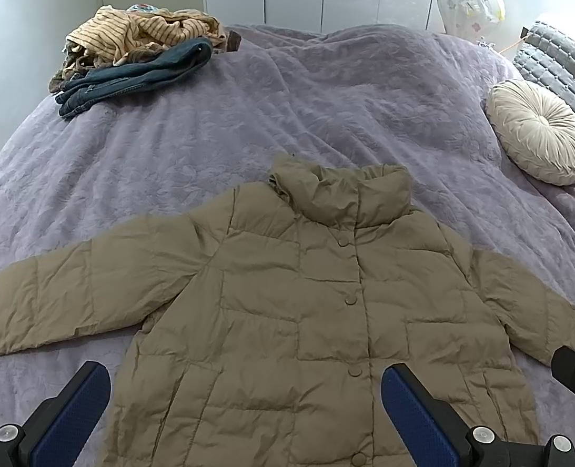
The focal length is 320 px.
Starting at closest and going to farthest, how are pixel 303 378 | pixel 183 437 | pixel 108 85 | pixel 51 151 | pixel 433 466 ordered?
pixel 433 466 < pixel 183 437 < pixel 303 378 < pixel 51 151 < pixel 108 85

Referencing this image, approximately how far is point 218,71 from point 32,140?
0.52 meters

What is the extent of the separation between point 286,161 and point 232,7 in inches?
73.43

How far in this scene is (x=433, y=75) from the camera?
2.406ft

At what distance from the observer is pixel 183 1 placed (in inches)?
68.36

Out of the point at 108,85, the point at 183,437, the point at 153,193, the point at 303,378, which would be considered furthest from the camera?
the point at 108,85

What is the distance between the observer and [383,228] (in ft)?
1.64

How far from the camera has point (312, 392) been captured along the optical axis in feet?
1.04

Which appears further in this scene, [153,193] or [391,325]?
[153,193]

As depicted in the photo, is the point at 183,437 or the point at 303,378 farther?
the point at 303,378

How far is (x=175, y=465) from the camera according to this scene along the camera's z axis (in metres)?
0.25

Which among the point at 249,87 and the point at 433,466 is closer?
the point at 433,466

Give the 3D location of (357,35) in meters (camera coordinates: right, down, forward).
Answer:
(0.221, -0.581, 0.811)

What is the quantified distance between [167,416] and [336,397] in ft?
0.60

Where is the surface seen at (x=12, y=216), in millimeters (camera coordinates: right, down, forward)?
(-519, -51, 458)

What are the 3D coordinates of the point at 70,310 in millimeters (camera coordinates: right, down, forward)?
(-284, 96, 350)

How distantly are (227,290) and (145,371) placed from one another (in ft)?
0.46

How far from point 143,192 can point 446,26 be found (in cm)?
210.0

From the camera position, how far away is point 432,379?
1.110 ft

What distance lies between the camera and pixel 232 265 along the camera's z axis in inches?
16.26

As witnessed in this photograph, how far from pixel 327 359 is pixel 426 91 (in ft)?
2.33

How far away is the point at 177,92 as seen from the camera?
0.73 m

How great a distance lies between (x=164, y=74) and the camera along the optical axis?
706 mm
